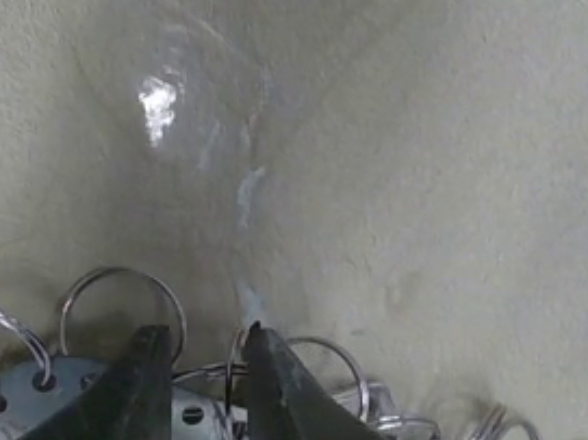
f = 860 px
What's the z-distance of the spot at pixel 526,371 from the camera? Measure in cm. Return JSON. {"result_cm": 19.0}
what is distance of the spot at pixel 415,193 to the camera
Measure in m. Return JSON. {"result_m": 0.171}
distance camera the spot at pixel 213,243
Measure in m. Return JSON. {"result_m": 0.160}
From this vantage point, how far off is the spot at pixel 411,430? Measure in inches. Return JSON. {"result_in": 7.2}
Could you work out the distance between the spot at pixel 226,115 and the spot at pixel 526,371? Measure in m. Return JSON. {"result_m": 0.088}
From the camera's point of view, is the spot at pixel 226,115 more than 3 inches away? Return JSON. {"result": true}
